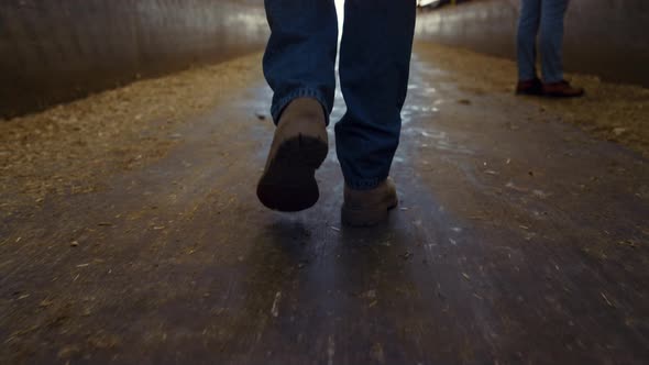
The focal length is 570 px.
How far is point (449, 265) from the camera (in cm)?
144.0
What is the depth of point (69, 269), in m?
1.427
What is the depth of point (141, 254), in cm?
149.7
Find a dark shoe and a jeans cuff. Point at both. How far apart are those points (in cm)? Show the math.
Dark shoe: pixel (295, 157), depth ≈ 137.2 cm
Jeans cuff: pixel (299, 95), depth ≈ 146.0 cm
Gap in the image plane ≈ 16.6 cm
Depth gap = 146.0 - 137.2 = 8.8 cm
Total distance = sqrt(gap in the image plane^2 + depth gap^2) = sqrt(16.6^2 + 8.8^2) = 18.8 cm
